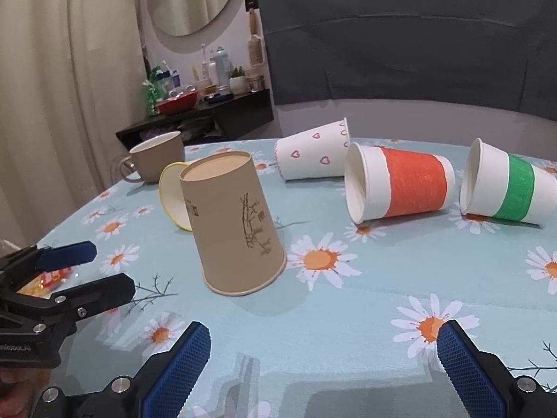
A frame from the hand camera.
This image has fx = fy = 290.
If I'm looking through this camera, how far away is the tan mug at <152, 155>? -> 0.396 meters.
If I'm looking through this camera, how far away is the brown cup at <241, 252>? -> 0.187 meters.
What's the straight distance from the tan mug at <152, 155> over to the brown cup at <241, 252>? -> 0.337 meters.
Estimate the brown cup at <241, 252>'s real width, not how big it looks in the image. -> 0.055 meters.
